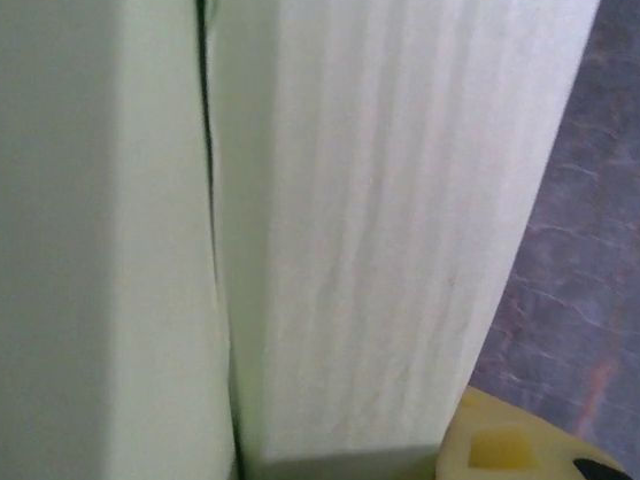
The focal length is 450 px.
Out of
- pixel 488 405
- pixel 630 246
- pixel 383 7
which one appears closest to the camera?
pixel 383 7

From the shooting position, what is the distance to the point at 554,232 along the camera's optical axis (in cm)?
16.9

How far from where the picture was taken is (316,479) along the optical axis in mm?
63

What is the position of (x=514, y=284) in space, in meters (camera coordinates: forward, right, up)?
(0.172, 0.075, -0.017)

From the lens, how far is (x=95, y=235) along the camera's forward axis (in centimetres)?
4.2

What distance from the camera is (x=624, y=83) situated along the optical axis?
167 millimetres

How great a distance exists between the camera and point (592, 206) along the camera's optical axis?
0.542ft

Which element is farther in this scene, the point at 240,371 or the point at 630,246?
the point at 630,246

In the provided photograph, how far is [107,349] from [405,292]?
0.113 feet

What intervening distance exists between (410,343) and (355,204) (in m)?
0.020

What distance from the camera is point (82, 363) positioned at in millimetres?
43

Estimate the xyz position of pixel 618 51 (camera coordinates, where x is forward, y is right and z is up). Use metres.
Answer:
(0.169, 0.114, 0.072)

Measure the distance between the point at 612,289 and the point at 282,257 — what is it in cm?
15.2

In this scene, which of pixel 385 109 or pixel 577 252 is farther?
pixel 577 252

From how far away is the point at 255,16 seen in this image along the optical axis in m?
0.047

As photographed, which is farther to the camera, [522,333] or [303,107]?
[522,333]

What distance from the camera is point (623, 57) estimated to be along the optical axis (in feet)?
0.551

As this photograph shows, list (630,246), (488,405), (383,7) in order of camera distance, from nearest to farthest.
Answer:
(383,7) → (488,405) → (630,246)

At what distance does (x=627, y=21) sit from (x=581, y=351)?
0.127 meters

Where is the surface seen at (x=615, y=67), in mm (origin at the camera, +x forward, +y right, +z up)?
(169, 112, 66)

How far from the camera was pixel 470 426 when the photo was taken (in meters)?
0.071
